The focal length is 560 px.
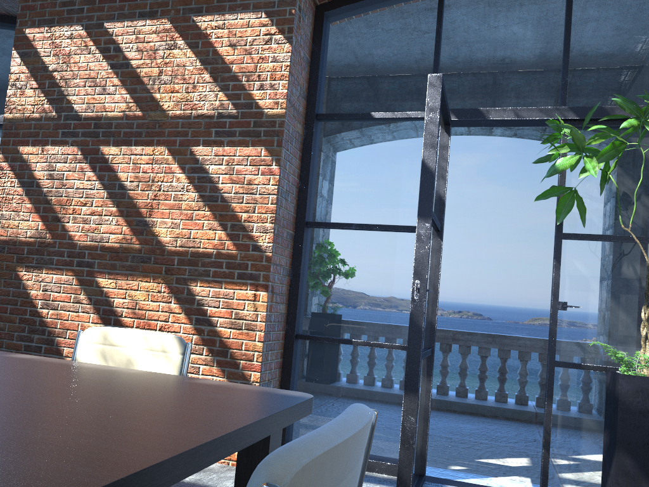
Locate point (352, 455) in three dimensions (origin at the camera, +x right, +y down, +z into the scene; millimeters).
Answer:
(41, 280, 828)

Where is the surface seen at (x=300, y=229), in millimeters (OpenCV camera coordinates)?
(-175, -270, 4133)

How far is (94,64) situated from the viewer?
4.31 meters

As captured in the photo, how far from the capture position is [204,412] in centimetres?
136

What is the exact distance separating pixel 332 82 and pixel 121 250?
79.1 inches

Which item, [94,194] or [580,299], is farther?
[94,194]

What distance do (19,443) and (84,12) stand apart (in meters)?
4.33

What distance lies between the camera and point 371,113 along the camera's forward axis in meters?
4.11

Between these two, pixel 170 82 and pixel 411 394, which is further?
pixel 170 82

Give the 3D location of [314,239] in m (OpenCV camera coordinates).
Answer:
(-0.08, -0.20, 4.18)

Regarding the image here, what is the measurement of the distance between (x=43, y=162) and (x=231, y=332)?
2.08 m

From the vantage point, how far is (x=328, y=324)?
409 centimetres

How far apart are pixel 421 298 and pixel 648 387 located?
1215mm

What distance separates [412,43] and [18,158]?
3.17m

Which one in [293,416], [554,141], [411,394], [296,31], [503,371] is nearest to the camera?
[293,416]

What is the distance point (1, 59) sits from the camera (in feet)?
17.1

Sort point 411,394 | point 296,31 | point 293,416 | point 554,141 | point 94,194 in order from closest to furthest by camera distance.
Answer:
point 293,416, point 411,394, point 554,141, point 296,31, point 94,194

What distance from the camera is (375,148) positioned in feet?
13.5

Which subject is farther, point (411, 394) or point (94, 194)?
point (94, 194)

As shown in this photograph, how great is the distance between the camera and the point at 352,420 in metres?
0.87

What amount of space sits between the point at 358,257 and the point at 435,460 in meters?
1.68

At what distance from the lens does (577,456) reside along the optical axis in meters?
3.55

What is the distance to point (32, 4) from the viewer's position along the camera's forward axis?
4.55 m
